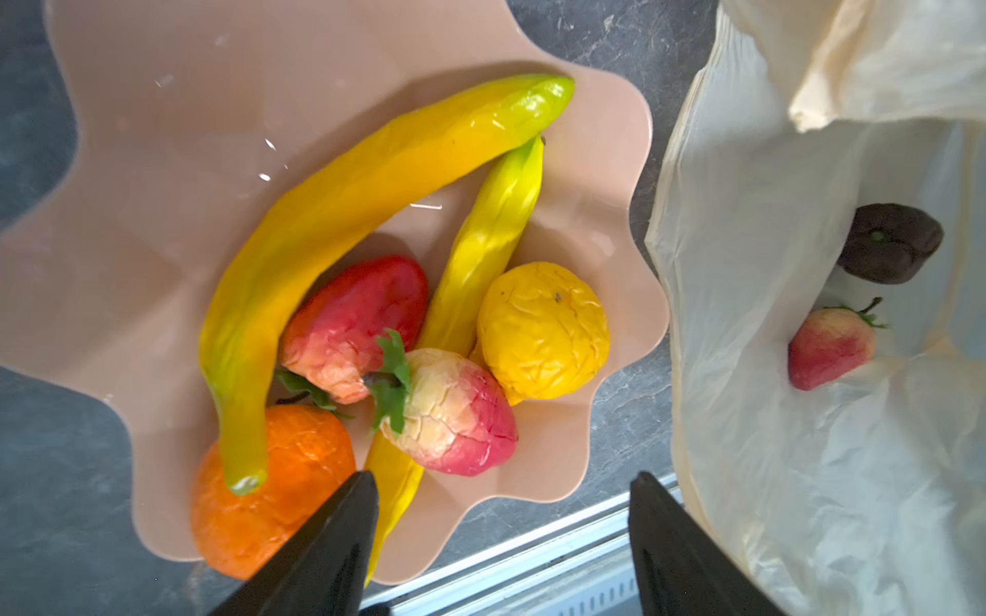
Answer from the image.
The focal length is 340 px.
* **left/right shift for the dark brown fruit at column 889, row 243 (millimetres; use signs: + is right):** +317
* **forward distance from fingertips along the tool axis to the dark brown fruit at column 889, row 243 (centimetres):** 20.0
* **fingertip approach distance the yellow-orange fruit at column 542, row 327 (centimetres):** 6.3
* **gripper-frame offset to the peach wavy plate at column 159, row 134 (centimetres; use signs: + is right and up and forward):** (-11.5, +8.2, +6.9)
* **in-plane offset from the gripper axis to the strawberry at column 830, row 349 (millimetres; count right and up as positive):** (+274, -75)
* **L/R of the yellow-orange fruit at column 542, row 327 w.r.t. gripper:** right
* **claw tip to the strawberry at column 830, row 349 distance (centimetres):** 33.1
